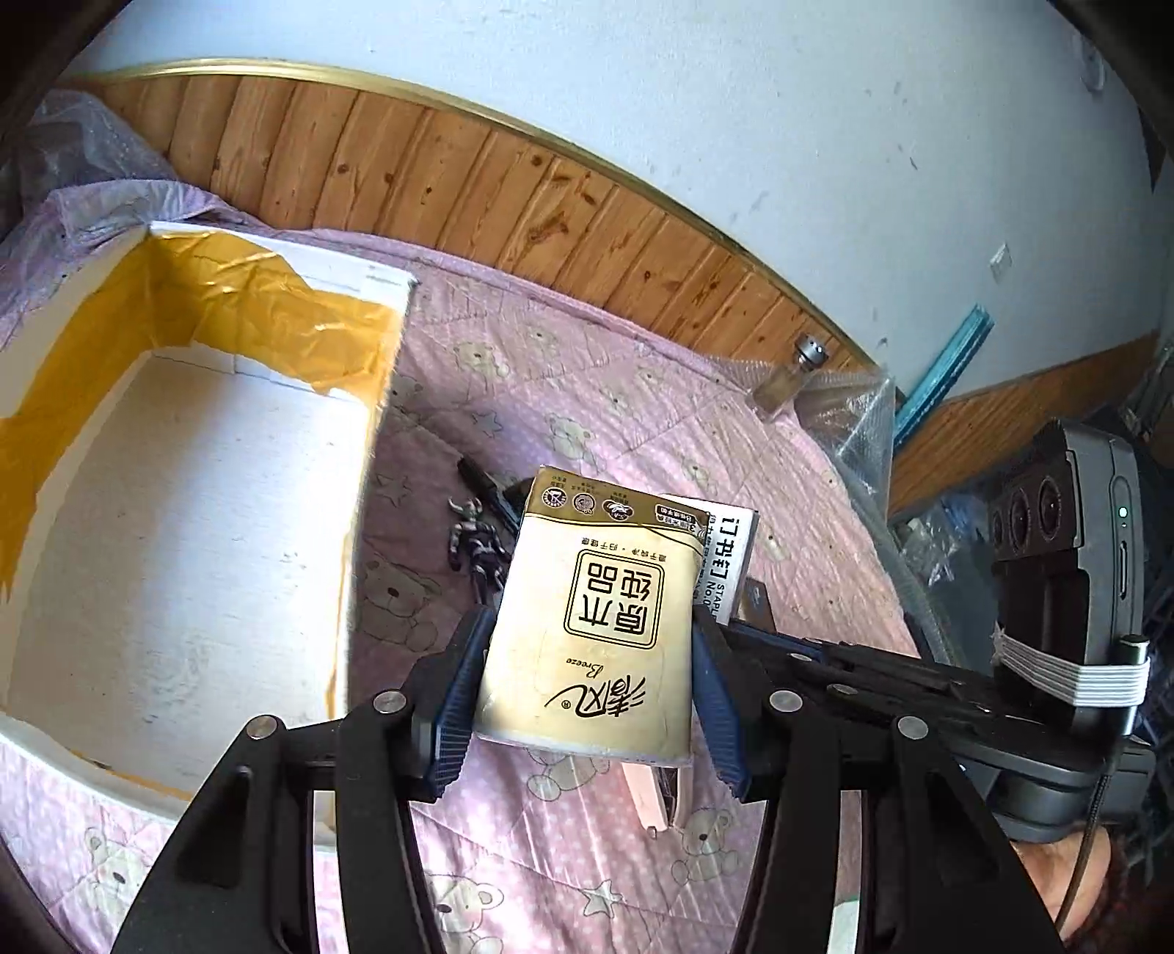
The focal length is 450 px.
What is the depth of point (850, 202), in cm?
55.3
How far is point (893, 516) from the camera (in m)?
1.575
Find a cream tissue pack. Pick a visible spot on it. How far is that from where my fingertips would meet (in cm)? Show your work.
Where the fingertips would meet: pixel (585, 614), depth ≈ 13.1 cm
Cream tissue pack: pixel (588, 671), depth ≈ 9.5 cm
Ahead = object depth - fingertip depth = 9.5 - 13.1 = -3.6 cm
Right of the fingertips ≈ 0.1 cm
Down from the fingertips ≈ 0.4 cm
Straight-line distance = √(ahead² + right² + down²) = √((-3.6)² + 0.1² + 0.4²) = 3.6 cm
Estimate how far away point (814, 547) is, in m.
0.585
